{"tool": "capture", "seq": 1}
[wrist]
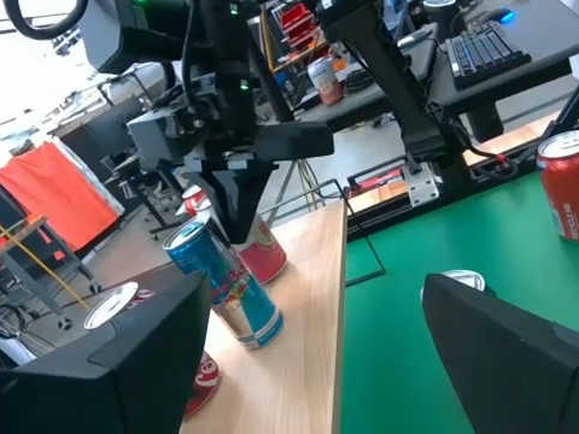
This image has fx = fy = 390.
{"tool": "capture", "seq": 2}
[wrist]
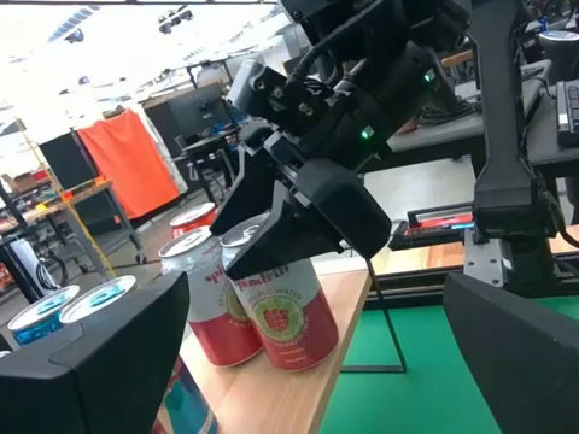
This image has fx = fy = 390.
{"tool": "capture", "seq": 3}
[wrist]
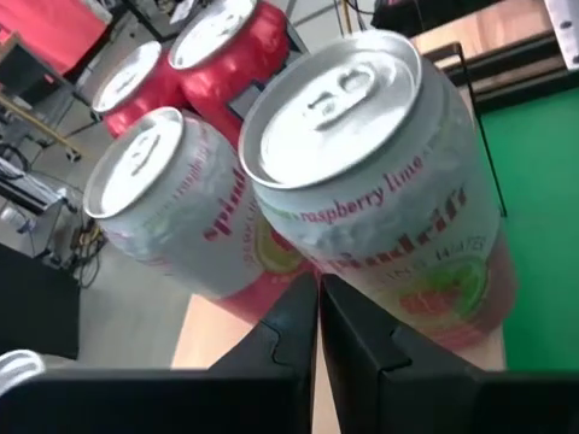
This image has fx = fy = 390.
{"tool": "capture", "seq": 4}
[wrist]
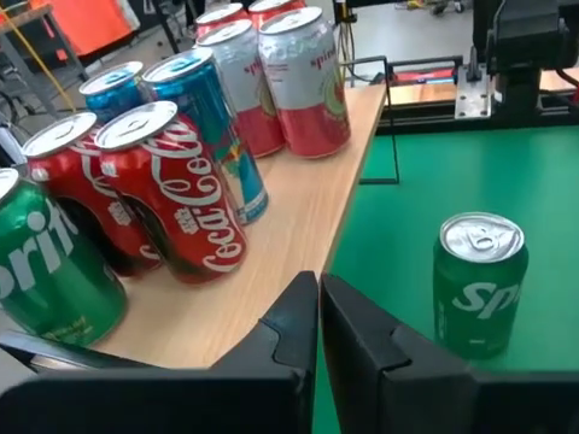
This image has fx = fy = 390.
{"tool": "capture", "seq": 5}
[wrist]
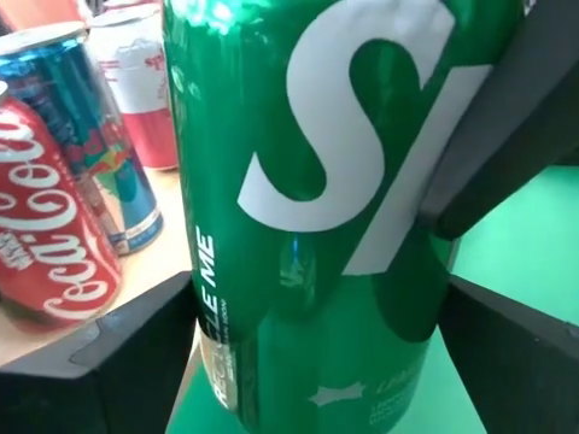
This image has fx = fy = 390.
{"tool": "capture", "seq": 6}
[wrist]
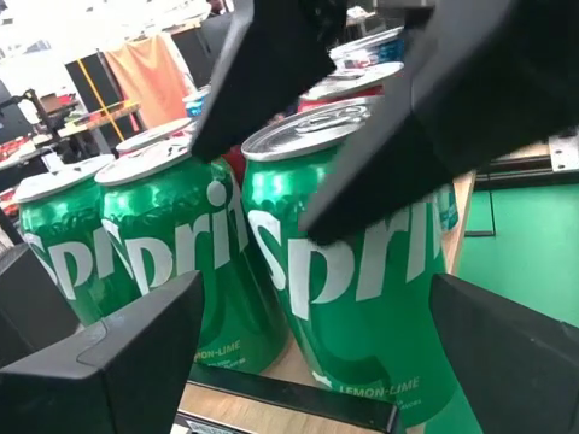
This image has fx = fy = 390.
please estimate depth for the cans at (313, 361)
159 millimetres
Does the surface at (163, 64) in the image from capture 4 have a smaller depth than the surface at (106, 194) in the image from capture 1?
yes
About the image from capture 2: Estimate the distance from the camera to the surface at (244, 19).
5012 millimetres
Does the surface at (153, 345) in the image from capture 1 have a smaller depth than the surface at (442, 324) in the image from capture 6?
yes
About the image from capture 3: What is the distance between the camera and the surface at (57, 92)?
3811 millimetres
